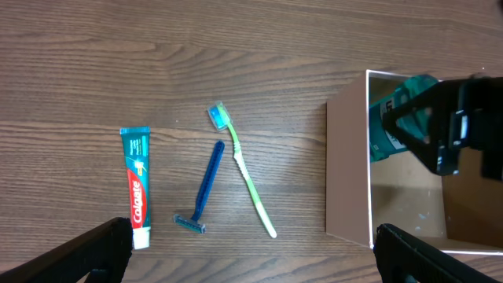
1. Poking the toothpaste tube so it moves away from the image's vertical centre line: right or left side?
Right.
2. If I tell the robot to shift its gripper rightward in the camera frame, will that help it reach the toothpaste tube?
No.
